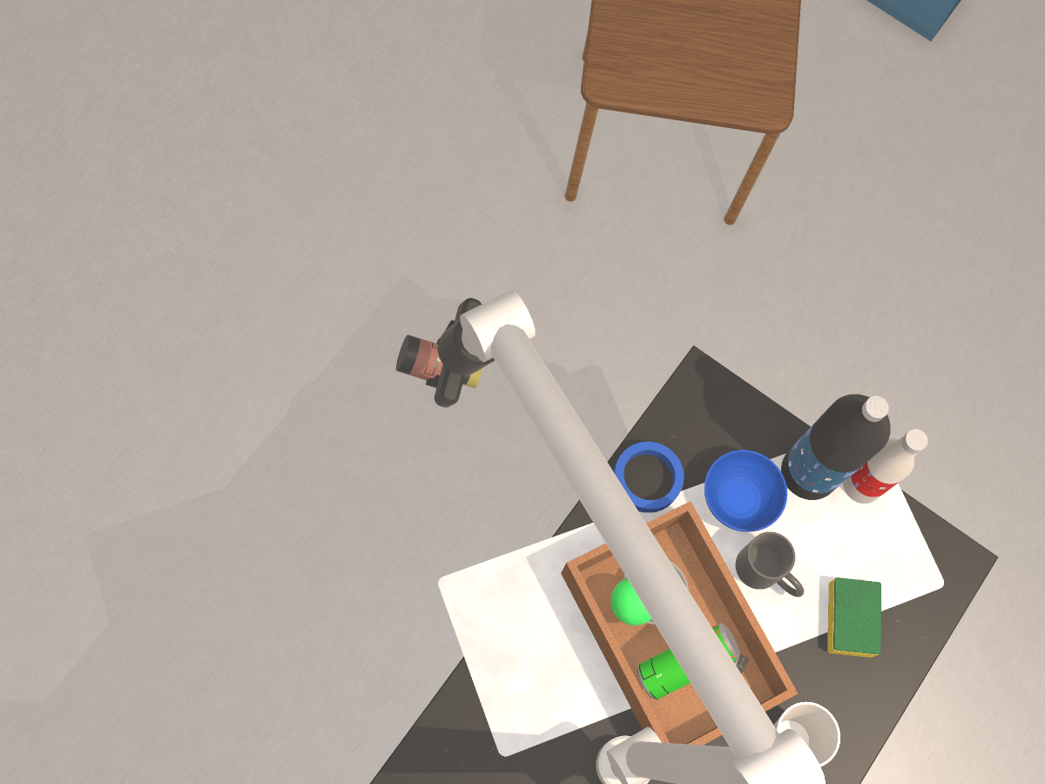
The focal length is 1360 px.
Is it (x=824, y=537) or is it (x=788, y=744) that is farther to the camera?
(x=824, y=537)

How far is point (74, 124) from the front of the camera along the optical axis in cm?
316.3

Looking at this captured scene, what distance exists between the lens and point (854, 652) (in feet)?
6.294

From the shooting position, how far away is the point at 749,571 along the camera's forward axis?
1919mm

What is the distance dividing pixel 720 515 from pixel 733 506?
3.0cm

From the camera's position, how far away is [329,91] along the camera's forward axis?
10.636 feet

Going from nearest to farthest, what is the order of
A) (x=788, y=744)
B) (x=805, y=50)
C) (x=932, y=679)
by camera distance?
(x=788, y=744) → (x=932, y=679) → (x=805, y=50)

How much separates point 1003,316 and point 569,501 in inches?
44.35

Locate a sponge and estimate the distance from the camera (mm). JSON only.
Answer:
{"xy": [854, 618], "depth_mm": 1932}

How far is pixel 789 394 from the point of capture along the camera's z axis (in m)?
3.085

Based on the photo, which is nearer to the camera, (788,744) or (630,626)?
(788,744)

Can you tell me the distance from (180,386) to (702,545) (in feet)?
4.822

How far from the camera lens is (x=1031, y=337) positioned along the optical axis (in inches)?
125.09

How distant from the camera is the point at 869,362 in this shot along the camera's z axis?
312.5 cm

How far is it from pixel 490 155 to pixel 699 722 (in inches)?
66.91

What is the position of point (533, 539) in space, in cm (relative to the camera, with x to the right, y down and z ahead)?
(2.3, 31.8, 293.1)

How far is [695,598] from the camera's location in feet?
6.419

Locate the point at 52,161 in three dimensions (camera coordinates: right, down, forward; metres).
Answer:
(-1.079, -0.529, 3.129)
